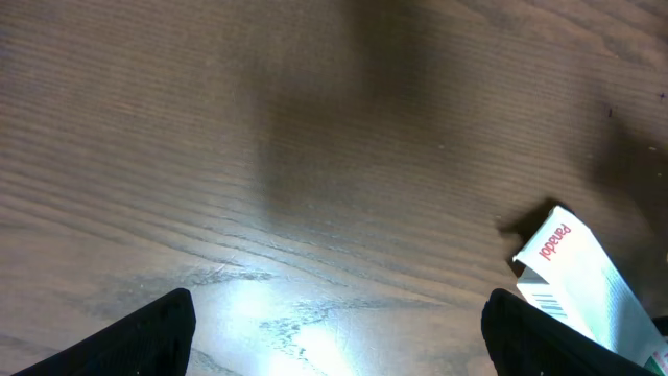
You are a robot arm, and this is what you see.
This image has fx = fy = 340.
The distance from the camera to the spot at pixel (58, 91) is 19.7 cm.
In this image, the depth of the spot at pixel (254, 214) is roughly 20.6 cm.
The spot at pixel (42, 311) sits 19.8 cm from the camera.
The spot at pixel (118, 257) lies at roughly 20.1 cm from the camera.
